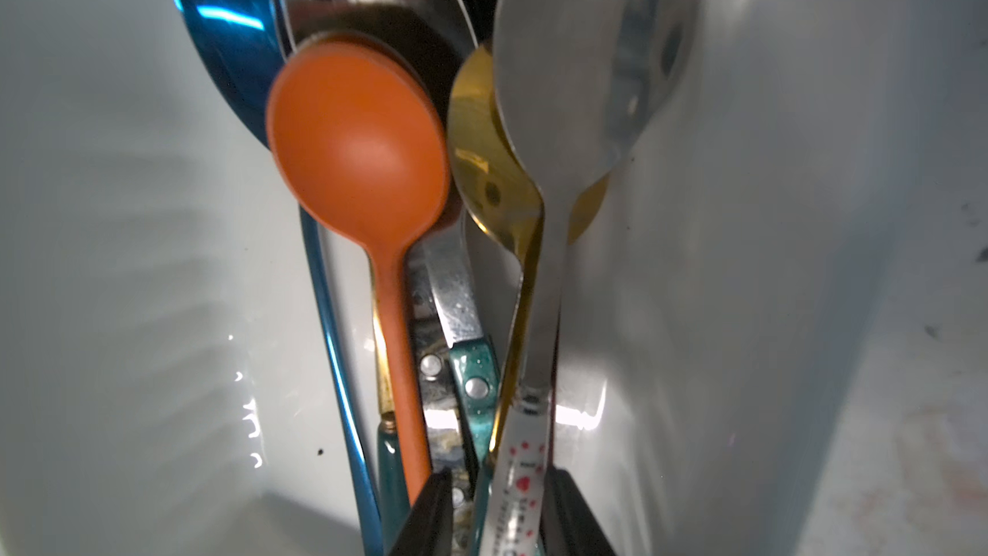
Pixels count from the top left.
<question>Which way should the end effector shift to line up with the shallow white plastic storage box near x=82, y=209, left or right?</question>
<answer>left</answer>
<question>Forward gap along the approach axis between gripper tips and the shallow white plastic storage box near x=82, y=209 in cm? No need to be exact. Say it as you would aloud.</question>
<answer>three centimetres</answer>
